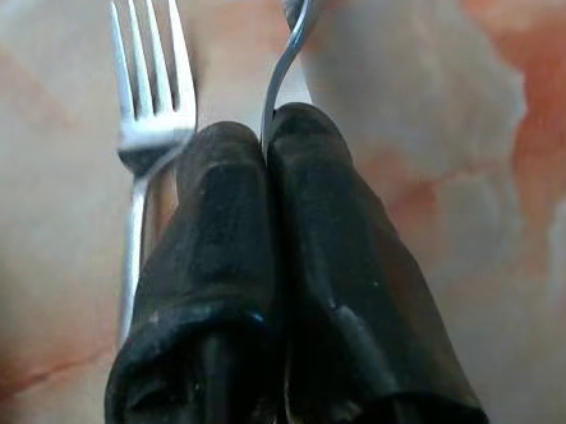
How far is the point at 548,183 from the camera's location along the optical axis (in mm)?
124

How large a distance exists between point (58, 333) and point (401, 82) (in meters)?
0.117

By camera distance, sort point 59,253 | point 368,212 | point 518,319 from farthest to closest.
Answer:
point 59,253 → point 518,319 → point 368,212

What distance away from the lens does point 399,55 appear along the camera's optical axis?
15.1cm

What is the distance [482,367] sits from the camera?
110 mm

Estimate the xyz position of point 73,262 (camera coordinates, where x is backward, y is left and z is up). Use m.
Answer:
(-0.139, 0.059, -0.014)

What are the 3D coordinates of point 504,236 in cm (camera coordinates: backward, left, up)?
(-12.1, -5.1, -0.6)

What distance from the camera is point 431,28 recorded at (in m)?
0.152

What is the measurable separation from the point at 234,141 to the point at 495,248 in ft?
0.229

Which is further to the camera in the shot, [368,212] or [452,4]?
[452,4]

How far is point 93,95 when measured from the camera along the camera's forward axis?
16.3 cm

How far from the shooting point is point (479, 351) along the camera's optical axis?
0.365ft

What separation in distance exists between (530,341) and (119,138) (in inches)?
4.77

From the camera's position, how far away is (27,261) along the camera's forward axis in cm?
14.3

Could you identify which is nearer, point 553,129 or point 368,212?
point 368,212

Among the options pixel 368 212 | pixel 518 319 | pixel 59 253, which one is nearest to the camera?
pixel 368 212

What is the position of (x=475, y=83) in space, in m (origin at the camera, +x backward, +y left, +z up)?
(-0.141, -0.053, 0.035)

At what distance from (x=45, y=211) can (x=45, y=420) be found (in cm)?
6.0

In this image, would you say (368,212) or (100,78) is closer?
(368,212)

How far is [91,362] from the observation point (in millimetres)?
125

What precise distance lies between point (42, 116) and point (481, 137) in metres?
0.137

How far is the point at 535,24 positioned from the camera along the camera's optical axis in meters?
0.144

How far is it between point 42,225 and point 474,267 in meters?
0.119
